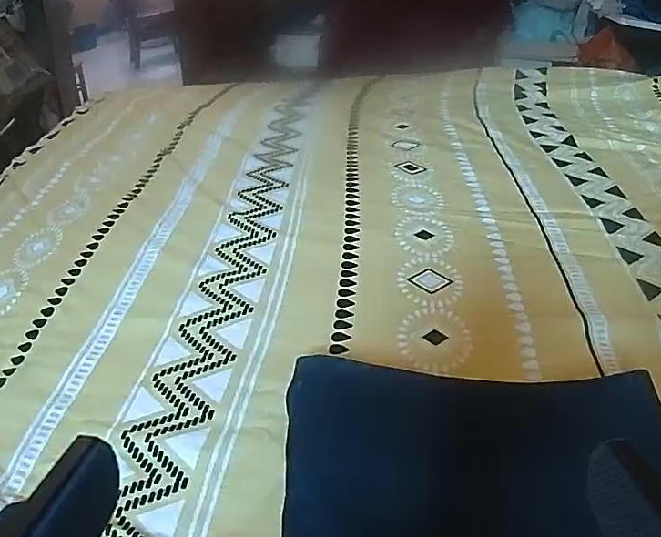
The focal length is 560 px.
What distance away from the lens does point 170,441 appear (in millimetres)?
403

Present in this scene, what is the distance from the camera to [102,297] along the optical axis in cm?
56.6

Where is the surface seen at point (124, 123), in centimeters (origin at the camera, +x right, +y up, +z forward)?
(-41.0, 29.1, 102.8)

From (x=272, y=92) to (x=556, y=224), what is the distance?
71.5 centimetres

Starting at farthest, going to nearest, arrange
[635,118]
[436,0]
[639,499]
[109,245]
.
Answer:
[436,0] → [635,118] → [109,245] → [639,499]

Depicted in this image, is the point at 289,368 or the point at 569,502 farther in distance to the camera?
the point at 289,368

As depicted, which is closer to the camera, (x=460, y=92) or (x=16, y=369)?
(x=16, y=369)

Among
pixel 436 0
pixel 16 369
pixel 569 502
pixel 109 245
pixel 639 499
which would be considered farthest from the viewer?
pixel 436 0

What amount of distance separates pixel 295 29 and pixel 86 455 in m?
1.686

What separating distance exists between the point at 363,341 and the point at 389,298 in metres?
0.075

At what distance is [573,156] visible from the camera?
2.922ft

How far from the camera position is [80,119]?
1.067 m

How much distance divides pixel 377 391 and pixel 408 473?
79 mm

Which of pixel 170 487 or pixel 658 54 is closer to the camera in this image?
pixel 170 487

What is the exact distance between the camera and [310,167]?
2.756 feet

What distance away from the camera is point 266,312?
547mm

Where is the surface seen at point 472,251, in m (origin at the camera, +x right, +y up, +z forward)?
(0.168, 0.021, 0.643)

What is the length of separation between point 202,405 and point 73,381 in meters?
0.130

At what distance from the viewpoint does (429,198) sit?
0.751 m

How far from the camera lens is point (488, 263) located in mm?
622

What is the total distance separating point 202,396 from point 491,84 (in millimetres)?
1045

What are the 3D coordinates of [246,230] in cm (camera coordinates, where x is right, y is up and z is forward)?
(-10.4, 4.7, 68.1)

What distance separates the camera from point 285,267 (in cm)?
61.7
